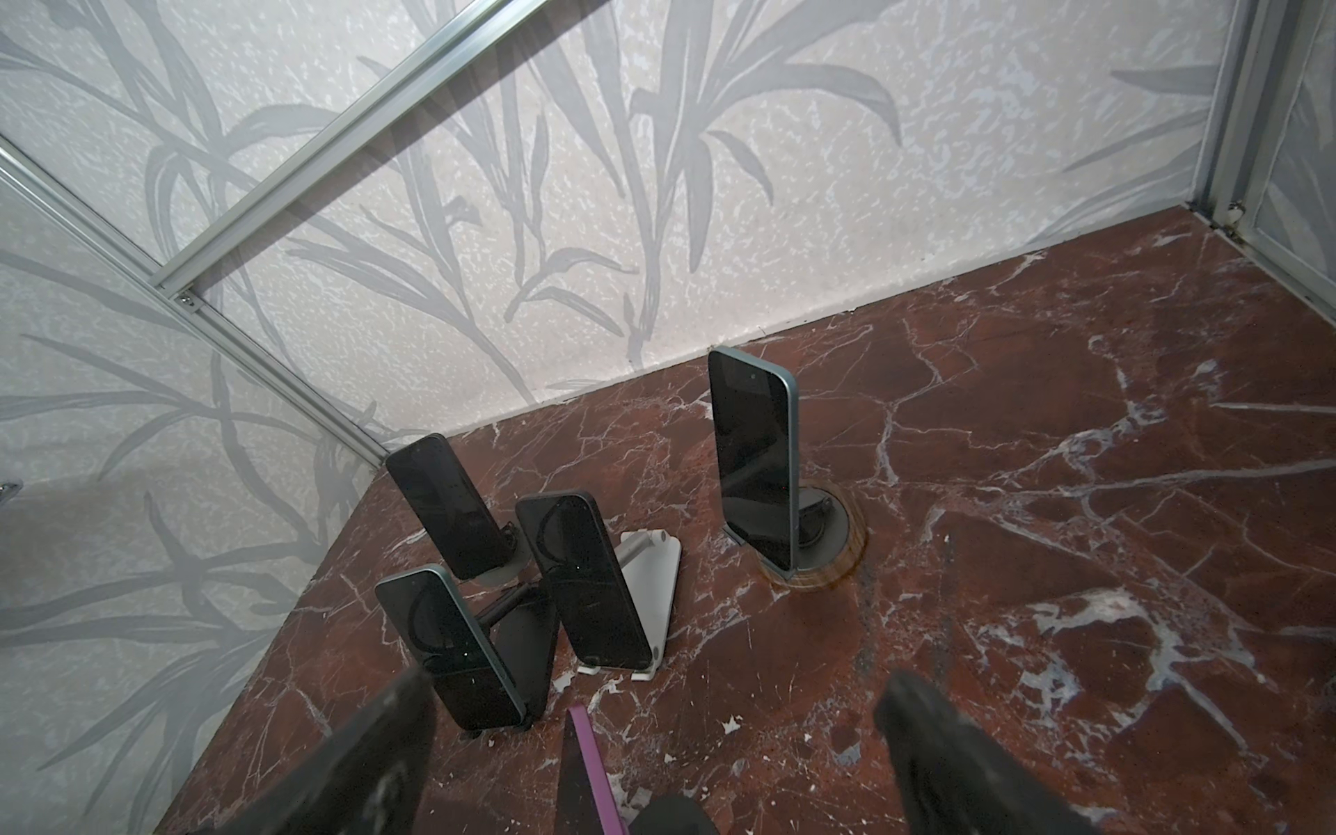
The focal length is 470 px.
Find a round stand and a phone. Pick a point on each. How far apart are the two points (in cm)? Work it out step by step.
Round stand: pixel (832, 554), depth ≈ 35.6 cm
Phone: pixel (559, 517), depth ≈ 33.8 cm
Offset in the image plane ≈ 20.6 cm
Depth offset = 35.6 − 33.8 = 1.8 cm
Total distance = √(offset in the image plane² + depth offset²) = √(20.6² + 1.8²) = 20.7 cm
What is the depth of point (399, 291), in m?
0.672
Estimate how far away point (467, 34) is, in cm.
41.5
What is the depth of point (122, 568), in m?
0.623
